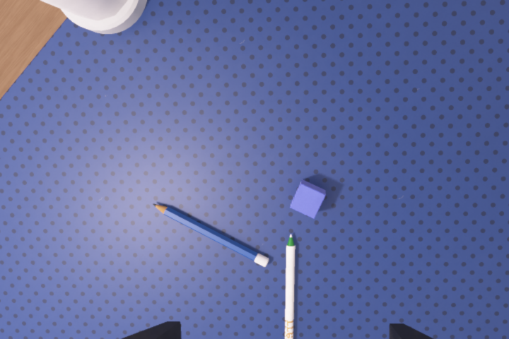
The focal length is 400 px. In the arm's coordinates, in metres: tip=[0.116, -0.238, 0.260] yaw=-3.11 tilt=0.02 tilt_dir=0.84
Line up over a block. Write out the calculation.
Block: pixel (307, 199)
Where the gripper would land: (303, 207)
Offset right in the picture ≈ 0.004 m
Offset up in the picture ≈ 0.009 m
Picture right, in the arm's axes = (cos(yaw), sin(yaw)) = (cos(-3.11), sin(-3.11)) = (-1.000, -0.032)
Picture up, in the arm's axes = (-sin(yaw), cos(yaw)) = (0.032, -1.000)
Move = offset right × picture right + offset up × picture up = 0.004 × (-1.000, -0.032) + 0.009 × (0.032, -1.000) = (-0.004, -0.009) m
Target = tip + move = (0.116, -0.238) + (-0.004, -0.009) = (0.112, -0.247) m
Length of the move = √((-0.004)² + (-0.009)²) = 0.010 m
Lined up already (within 0.02 m)? 0.010 < 0.02, so yes
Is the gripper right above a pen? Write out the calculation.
Pen: pixel (290, 289)
Where the gripper would land: (303, 207)
Offset right in the picture ≈ -0.016 m
Offset up in the picture ≈ -0.095 m
Picture right, in the arm's axes = (cos(yaw), sin(yaw)) = (cos(-3.11), sin(-3.11)) = (-1.000, -0.032)
Picture up, in the arm's axes = (-sin(yaw), cos(yaw)) = (0.032, -1.000)
Move = offset right × picture right + offset up × picture up = -0.016 × (-1.000, -0.032) + (-0.095) × (0.032, -1.000) = (0.013, 0.096) m
Target = tip + move = (0.116, -0.238) + (0.013, 0.096) = (0.129, -0.142) m
Length of the move = √(0.013² + 0.096²) = 0.097 m
Lined up (within 0.02 m)? 0.097 ≥ 0.02, so no
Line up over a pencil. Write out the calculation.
Pencil: pixel (213, 235)
Where the gripper would land: (303, 207)
Offset right in the picture ≈ -0.098 m
Offset up in the picture ≈ -0.035 m
Picture right, in the arm's axes = (cos(yaw), sin(yaw)) = (cos(-3.11), sin(-3.11)) = (-1.000, -0.032)
Picture up, in the arm's axes = (-sin(yaw), cos(yaw)) = (0.032, -1.000)
Move = offset right × picture right + offset up × picture up = -0.098 × (-1.000, -0.032) + (-0.035) × (0.032, -1.000) = (0.097, 0.038) m
Target = tip + move = (0.116, -0.238) + (0.097, 0.038) = (0.213, -0.200) m
Length of the move = √(0.097² + 0.038²) = 0.104 m
Lined up already (within 0.02 m)? 0.104 ≥ 0.02, so no
